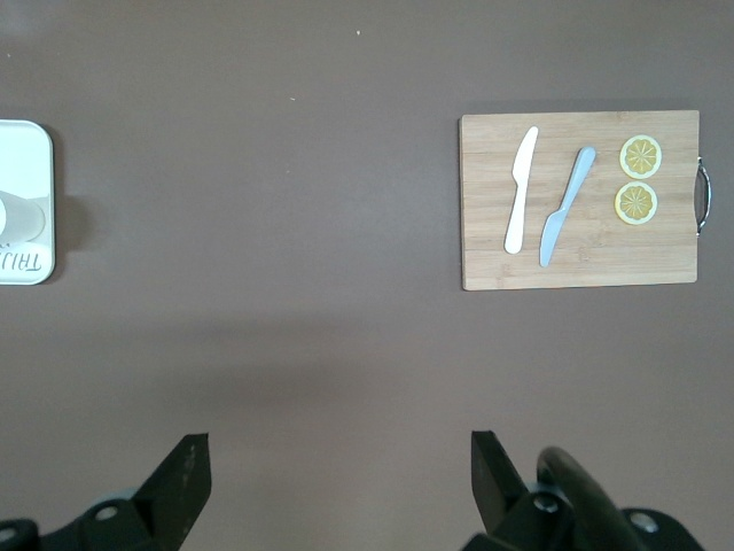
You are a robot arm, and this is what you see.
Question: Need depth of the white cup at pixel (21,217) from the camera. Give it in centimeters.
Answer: approximately 58.5 centimeters

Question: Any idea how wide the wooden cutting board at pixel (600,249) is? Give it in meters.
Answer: approximately 0.325 meters

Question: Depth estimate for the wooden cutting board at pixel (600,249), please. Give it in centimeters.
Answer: approximately 61.3 centimeters

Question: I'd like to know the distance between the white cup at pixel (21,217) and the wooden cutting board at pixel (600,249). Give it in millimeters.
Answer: approximately 785 millimeters

